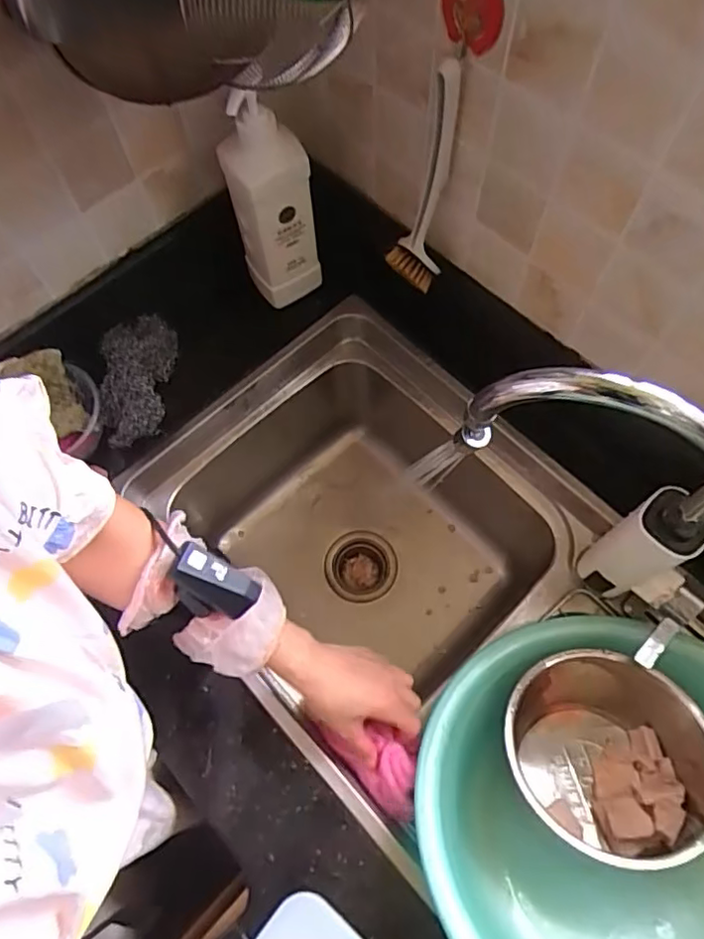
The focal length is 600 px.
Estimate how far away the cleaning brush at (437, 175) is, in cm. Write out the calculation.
Opposite edges: (446, 57), (419, 291)
Actual span across the view ≈ 23.6 cm
Apparent span = √((446 − 419)² + (291 − 57)²) = 236 px
Distance from the camera = focal length × actual span / apparent span = 600 × 23.6 / 236 = 60.0 cm
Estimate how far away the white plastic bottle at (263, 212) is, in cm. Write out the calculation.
Opposite edges: (235, 89), (293, 302)
Actual span across the view ≈ 25.1 cm
Apparent span = √((293 − 235)² + (302 − 89)²) = 221 px
Distance from the camera = focal length × actual span / apparent span = 600 × 25.1 / 221 = 68.1 cm
